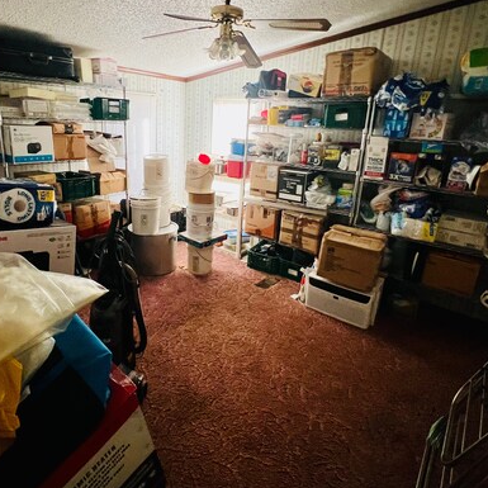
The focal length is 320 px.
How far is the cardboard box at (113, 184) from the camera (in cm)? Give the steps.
Edge pixels: (99, 182), (126, 182)
Real size ≈ 29.1 cm
Apparent size = 126 - 99 = 27 px
Depth = focal length · real size / apparent size = 320 · 29.1 / 27 = 344.9 cm
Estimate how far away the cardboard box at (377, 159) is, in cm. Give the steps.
Edge pixels: (379, 135), (373, 178)
Real size ≈ 34.6 cm
Apparent size = √((379 - 373)² + (178 - 135)²) = 43 px
Depth = focal length · real size / apparent size = 320 · 34.6 / 43 = 257.5 cm
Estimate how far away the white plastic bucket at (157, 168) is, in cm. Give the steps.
Edge pixels: (156, 154), (156, 187)
Real size ≈ 31.9 cm
Apparent size = 187 - 154 = 33 px
Depth = focal length · real size / apparent size = 320 · 31.9 / 33 = 309.3 cm
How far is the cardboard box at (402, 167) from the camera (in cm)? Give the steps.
Edge pixels: (387, 167), (416, 167)
Real size ≈ 22.4 cm
Apparent size = 416 - 387 = 29 px
Depth = focal length · real size / apparent size = 320 · 22.4 / 29 = 247.2 cm
